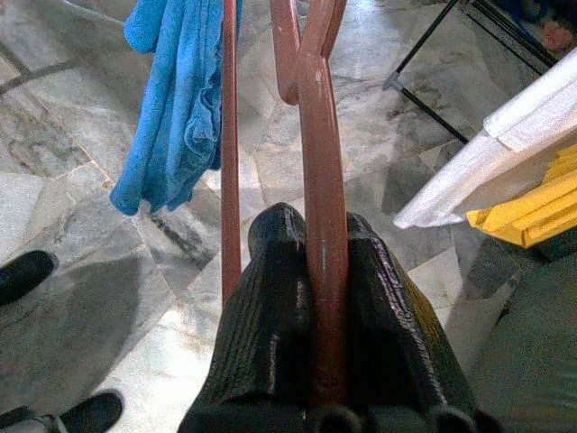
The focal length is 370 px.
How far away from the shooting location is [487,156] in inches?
29.90

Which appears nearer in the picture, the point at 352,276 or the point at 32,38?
the point at 352,276

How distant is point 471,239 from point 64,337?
1.04 metres

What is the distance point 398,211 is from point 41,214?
0.86 meters

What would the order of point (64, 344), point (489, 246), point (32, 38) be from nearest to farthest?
1. point (64, 344)
2. point (32, 38)
3. point (489, 246)

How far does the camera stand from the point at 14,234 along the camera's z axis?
0.73 m

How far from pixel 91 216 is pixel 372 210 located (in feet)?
2.26

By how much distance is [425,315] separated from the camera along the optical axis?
6.2 cm

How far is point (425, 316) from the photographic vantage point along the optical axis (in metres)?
0.06

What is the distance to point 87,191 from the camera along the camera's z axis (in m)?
0.80

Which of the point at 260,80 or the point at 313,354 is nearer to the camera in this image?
the point at 313,354

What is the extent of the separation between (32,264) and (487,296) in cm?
108.5

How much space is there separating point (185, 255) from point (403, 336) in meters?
0.80

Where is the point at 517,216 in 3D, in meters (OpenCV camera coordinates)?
(0.456, 0.006, 0.731)

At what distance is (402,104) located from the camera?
3.942 feet

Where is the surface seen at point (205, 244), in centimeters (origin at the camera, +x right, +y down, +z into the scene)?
(-19.0, 7.0, 83.2)

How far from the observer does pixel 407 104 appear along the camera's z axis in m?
1.21

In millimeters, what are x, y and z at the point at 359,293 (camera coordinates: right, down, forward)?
(12, 14, 64)

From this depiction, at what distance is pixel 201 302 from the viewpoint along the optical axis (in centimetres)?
78.5

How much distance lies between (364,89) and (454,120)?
34.1 centimetres

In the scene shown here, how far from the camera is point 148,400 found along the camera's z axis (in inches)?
27.46

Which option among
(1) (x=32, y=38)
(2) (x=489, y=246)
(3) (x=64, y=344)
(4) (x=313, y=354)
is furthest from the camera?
(2) (x=489, y=246)

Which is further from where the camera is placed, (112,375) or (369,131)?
(369,131)
